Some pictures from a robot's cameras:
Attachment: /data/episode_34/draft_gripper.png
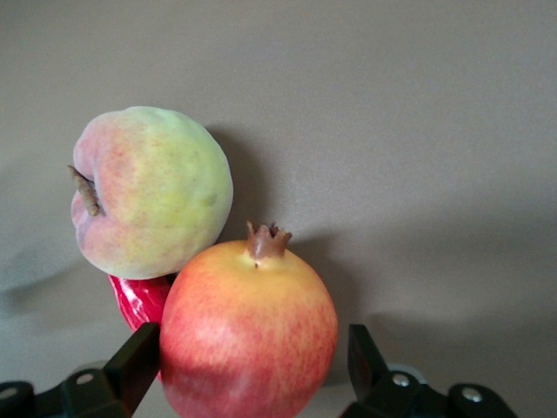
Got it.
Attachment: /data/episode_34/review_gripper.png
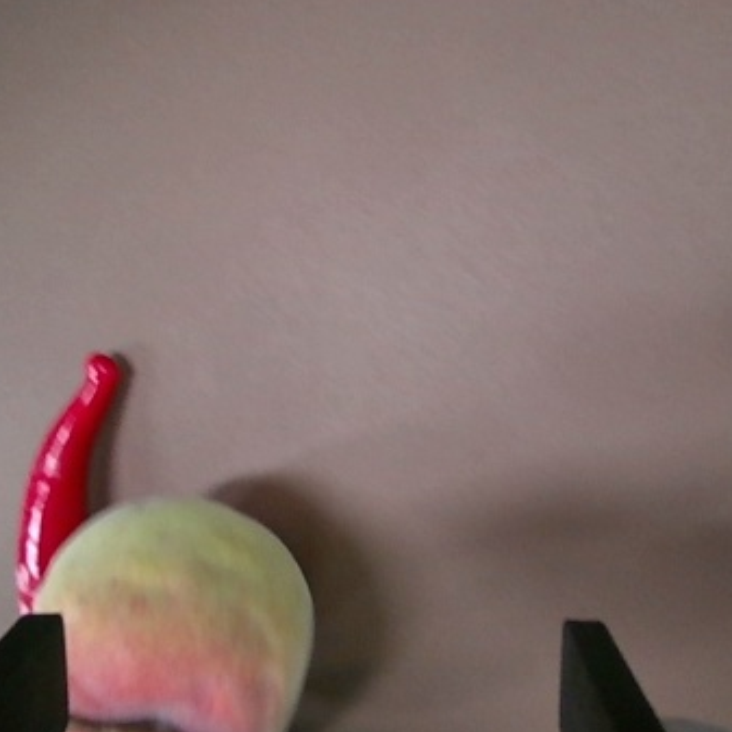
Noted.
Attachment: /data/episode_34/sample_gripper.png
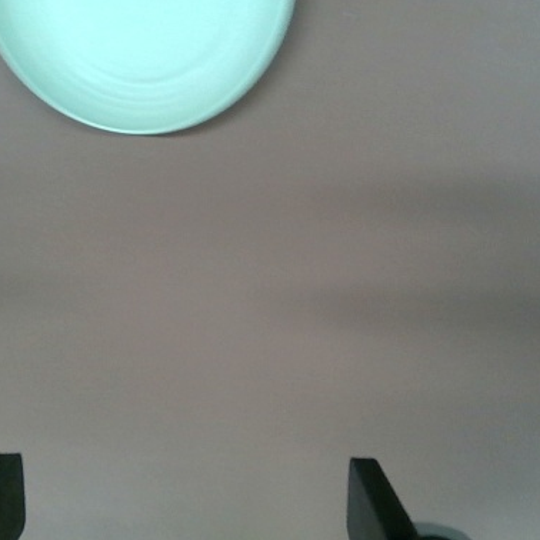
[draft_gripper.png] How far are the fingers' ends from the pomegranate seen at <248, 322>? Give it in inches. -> 2.0
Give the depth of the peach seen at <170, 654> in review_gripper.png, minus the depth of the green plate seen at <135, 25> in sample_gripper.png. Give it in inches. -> -8.2
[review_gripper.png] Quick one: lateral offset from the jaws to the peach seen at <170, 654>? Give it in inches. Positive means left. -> 1.6
